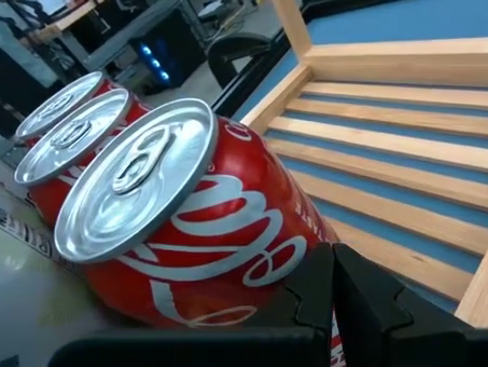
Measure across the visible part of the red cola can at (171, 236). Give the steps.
Real span ≈ 6.0 cm
Edge pixels: (101, 298), (268, 152)
Apparent span = √((268 - 101)² + (298 - 152)²) = 222 px
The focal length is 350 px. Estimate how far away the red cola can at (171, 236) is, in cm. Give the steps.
Depth = focal length · real span / apparent span = 350 · 6.0 / 222 = 9.5 cm
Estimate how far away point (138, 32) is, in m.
2.286
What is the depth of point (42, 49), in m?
2.223
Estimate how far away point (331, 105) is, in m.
0.315
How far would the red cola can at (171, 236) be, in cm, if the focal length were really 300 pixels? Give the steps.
Depth = focal length · real span / apparent span = 300 · 6.0 / 222 = 8.1 cm
